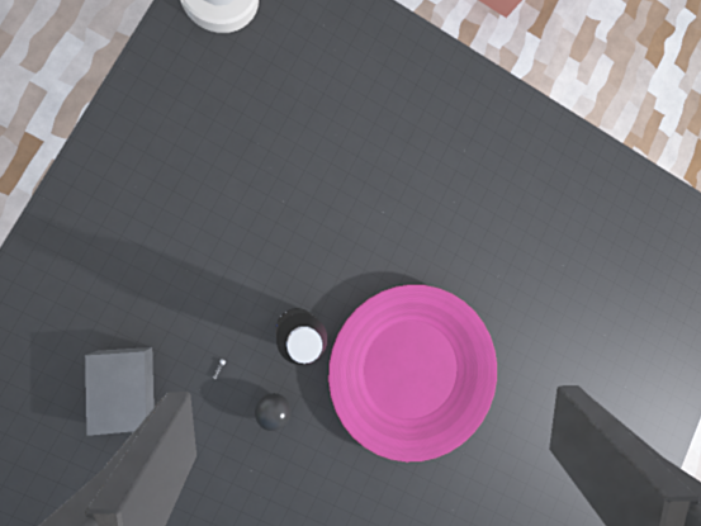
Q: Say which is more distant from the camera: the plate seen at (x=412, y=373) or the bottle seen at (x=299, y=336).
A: That would be the plate.
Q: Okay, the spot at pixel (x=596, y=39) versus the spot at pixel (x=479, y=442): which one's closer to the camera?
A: The nearer one is the spot at pixel (x=479, y=442).
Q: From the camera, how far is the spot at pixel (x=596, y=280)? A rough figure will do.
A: The camera is 576 mm from the spot at pixel (x=596, y=280).
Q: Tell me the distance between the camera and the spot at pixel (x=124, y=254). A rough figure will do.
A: It's about 472 mm away.
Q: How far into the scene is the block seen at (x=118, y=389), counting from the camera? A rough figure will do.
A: Estimated at 437 mm.
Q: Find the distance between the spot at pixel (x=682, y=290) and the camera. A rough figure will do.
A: Depth: 599 mm.
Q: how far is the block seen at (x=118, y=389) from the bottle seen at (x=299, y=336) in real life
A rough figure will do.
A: Roughly 215 mm.
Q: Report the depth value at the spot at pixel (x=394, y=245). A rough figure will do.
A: It's about 528 mm away.
